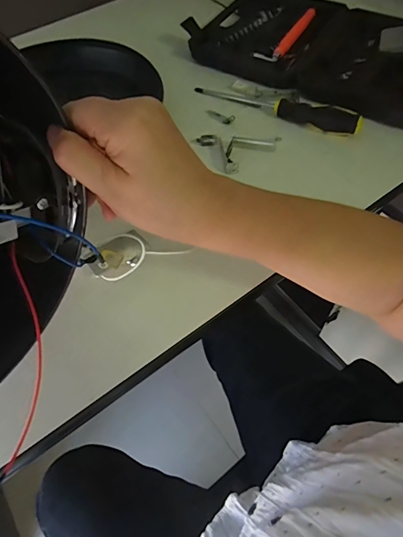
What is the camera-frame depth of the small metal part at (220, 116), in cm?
51.4
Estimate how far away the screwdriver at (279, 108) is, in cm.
50.2
